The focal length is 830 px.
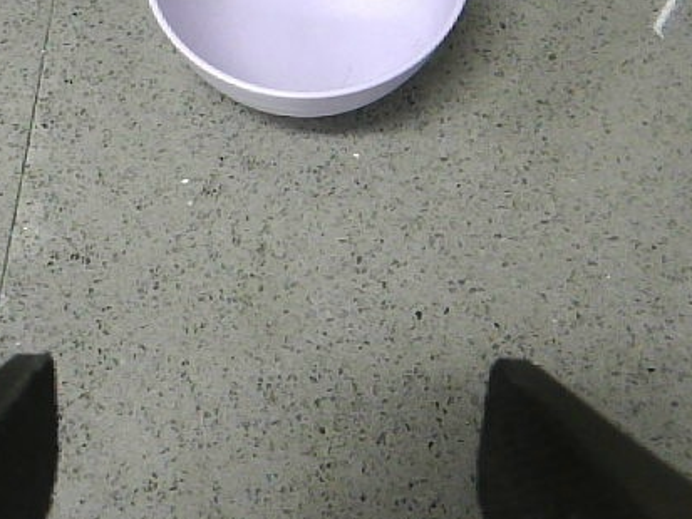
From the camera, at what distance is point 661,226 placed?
1.195ft

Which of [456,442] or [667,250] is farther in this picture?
[667,250]

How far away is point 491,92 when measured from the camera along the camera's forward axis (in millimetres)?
381

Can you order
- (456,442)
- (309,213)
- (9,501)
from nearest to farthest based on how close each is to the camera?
(9,501) → (456,442) → (309,213)

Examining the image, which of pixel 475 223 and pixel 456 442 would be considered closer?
pixel 456 442

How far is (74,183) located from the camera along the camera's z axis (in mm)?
360

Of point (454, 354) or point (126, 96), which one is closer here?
point (454, 354)

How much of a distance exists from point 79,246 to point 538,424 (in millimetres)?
283

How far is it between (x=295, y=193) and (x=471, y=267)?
8.1 cm

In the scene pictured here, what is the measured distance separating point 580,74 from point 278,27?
0.456 feet

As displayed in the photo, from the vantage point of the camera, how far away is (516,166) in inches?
14.59

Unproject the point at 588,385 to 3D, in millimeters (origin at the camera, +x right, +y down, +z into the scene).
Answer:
(95, 49, 341)

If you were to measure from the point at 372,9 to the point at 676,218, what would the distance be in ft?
0.52

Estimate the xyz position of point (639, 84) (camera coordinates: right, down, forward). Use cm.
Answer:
(13.2, -8.0, 38.7)

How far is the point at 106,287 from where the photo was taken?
345mm

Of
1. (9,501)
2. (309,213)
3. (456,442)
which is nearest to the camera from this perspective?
(9,501)

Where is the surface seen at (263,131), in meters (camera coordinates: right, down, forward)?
(-0.036, -0.058, 0.370)

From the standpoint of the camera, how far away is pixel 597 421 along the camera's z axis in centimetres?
10.3

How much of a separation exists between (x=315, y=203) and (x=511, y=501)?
256mm

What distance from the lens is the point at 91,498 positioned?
32.0cm

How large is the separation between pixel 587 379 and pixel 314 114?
0.494 feet

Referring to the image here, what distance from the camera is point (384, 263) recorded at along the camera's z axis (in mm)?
353

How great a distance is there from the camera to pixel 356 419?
0.33 m
